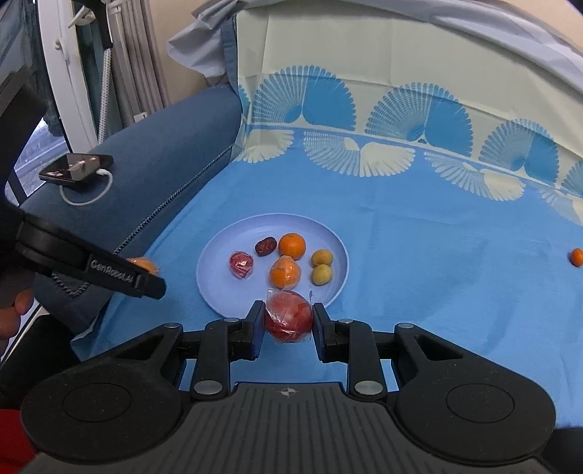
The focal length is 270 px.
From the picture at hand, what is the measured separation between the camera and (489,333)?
258 millimetres

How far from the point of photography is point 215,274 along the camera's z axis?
363 millimetres

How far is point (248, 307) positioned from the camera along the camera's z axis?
1.072ft

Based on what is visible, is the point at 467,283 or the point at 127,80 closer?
the point at 467,283

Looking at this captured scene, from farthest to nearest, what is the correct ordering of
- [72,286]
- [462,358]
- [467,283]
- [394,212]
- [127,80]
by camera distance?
[127,80] → [394,212] → [467,283] → [72,286] → [462,358]

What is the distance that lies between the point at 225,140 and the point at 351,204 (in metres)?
0.341

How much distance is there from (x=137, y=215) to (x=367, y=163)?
1.557 feet

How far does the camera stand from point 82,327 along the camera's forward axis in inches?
11.02

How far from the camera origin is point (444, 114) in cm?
52.6

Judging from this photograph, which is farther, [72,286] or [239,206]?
[239,206]

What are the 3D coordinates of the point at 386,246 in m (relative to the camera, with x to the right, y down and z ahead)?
(0.146, 0.003, 0.395)

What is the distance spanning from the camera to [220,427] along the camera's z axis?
44 millimetres

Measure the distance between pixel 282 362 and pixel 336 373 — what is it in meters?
0.058

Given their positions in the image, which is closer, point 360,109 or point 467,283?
point 467,283

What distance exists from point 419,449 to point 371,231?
0.405m

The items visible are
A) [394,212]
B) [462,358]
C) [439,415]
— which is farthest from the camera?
[394,212]

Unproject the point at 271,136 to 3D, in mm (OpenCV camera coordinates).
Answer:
(-47, -280, 666)

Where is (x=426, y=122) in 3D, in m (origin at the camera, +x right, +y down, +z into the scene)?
(0.332, -0.295, 0.553)

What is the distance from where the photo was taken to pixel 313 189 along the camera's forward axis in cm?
51.9

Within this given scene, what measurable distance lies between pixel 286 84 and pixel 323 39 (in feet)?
0.501

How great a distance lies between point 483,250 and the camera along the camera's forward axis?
36.2cm

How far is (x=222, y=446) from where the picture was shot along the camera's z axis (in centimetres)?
3.9

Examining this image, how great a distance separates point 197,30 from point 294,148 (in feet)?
1.494
